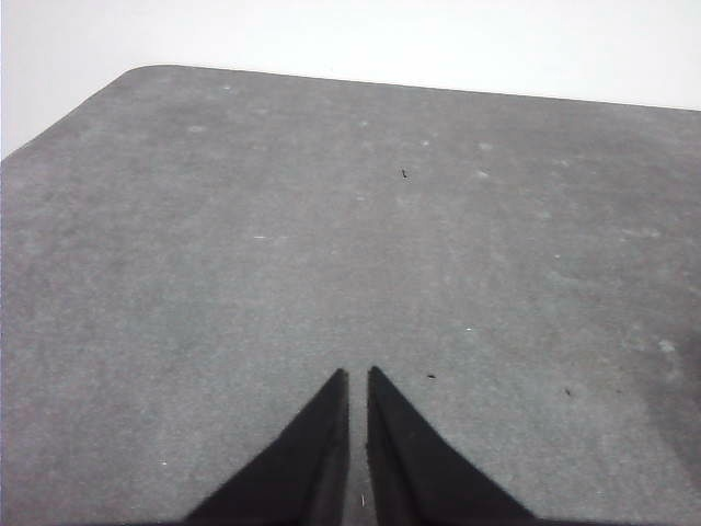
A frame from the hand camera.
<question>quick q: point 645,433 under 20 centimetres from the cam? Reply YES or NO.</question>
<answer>NO</answer>
